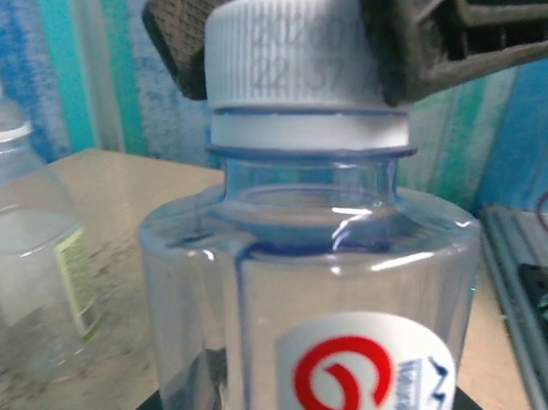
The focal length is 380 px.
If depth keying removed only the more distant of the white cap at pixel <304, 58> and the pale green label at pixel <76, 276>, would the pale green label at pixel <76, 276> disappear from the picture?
yes
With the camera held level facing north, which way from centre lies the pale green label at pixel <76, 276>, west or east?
west
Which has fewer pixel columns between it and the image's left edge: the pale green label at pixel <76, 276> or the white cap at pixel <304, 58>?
the pale green label
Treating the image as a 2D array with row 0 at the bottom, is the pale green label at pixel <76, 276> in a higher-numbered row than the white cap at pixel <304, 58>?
no
